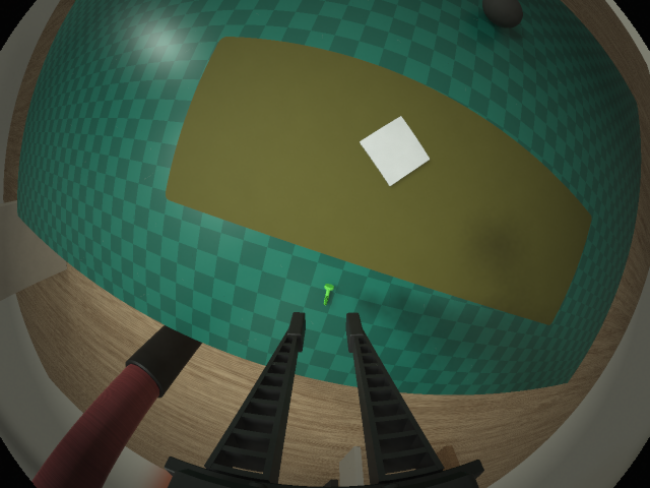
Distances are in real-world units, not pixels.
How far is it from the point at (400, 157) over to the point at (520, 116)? 0.185 meters.
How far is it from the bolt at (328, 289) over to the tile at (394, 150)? 0.150 meters.
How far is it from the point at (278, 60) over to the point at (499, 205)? 0.287 meters.
